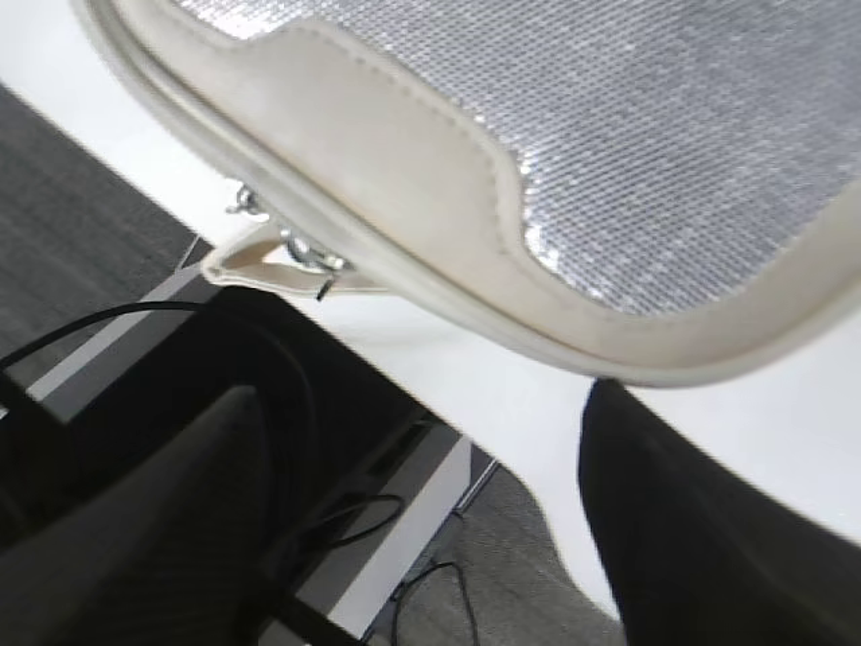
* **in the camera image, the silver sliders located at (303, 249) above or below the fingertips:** Above.
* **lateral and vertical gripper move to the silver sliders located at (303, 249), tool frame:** Left by 1.0 inches / up by 0.9 inches.
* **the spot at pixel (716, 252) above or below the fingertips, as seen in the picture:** Above.
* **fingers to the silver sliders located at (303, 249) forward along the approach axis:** 1.4 inches.
